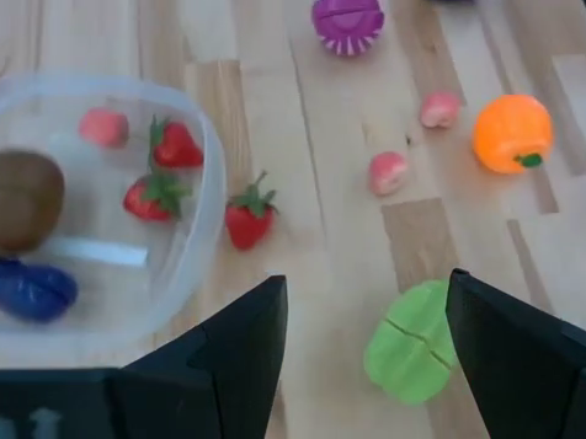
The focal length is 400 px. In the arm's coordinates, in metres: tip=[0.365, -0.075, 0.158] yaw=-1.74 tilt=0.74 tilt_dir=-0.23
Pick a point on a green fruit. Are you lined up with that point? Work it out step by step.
Green fruit: at (410, 353)
Where the gripper would land if it went straight down: (331, 345)
Error right in the image: about 0.043 m
Error up in the image: about -0.008 m
Image right, in the arm's axes = (cos(yaw), sin(yaw)) = (cos(-1.74), sin(-1.74)) = (-0.168, -0.986)
Image up, in the arm's axes = (-sin(yaw), cos(yaw)) = (0.986, -0.168)
Move = error right * image right + error up * image up = 0.043 * (-0.168, -0.986) + (-0.008) * (0.986, -0.168) = (-0.015, -0.041) m
New position = tip + move = (0.365, -0.075) + (-0.015, -0.041) = (0.350, -0.116) m
Length of the move = sqrt((-0.015)^2 + (-0.041)^2) = 0.044 m
Lined up (within 0.02 m)? 0.044 >= 0.02, so no
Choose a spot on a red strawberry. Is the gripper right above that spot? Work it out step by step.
Red strawberry: at (155, 193)
Where the gripper would land if it went straight down: (331, 345)
Error right in the image: about -0.112 m
Error up in the image: about 0.087 m
Image right, in the arm's axes = (cos(yaw), sin(yaw)) = (cos(-1.74), sin(-1.74)) = (-0.168, -0.986)
Image up, in the arm's axes = (-sin(yaw), cos(yaw)) = (0.986, -0.168)
Move = error right * image right + error up * image up = -0.112 * (-0.168, -0.986) + 0.087 * (0.986, -0.168) = (0.105, 0.096) m
New position = tip + move = (0.365, -0.075) + (0.105, 0.096) = (0.470, 0.021) m
Length of the move = sqrt(0.105^2 + 0.096^2) = 0.142 m
Lined up (within 0.02 m)? 0.142 >= 0.02, so no
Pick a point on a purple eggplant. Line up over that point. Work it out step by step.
Purple eggplant: at (30, 289)
Where the gripper would land if it went straight down: (331, 345)
Error right in the image: about -0.173 m
Error up in the image: about 0.025 m
Image right, in the arm's axes = (cos(yaw), sin(yaw)) = (cos(-1.74), sin(-1.74)) = (-0.168, -0.986)
Image up, in the arm's axes = (-sin(yaw), cos(yaw)) = (0.986, -0.168)
Move = error right * image right + error up * image up = -0.173 * (-0.168, -0.986) + 0.025 * (0.986, -0.168) = (0.054, 0.166) m
New position = tip + move = (0.365, -0.075) + (0.054, 0.166) = (0.419, 0.091) m
Length of the move = sqrt(0.054^2 + 0.166^2) = 0.175 m
Already lined up (within 0.02 m)? 0.175 >= 0.02, so no
